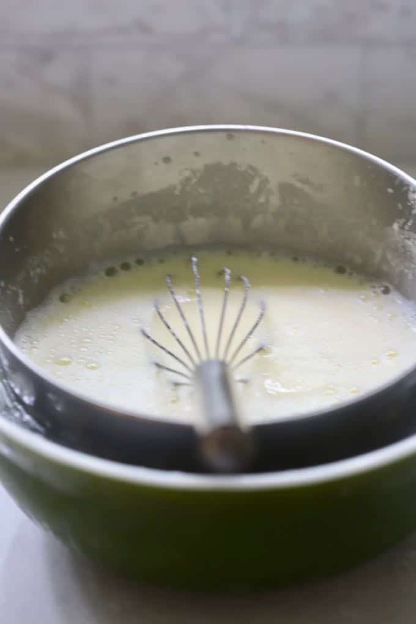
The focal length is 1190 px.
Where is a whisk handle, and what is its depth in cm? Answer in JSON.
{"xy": [220, 419], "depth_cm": 57.8}
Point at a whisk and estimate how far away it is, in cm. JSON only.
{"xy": [214, 375], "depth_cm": 62.7}
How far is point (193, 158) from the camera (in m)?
0.935
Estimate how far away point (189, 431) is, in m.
0.610
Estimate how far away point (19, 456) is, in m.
0.619
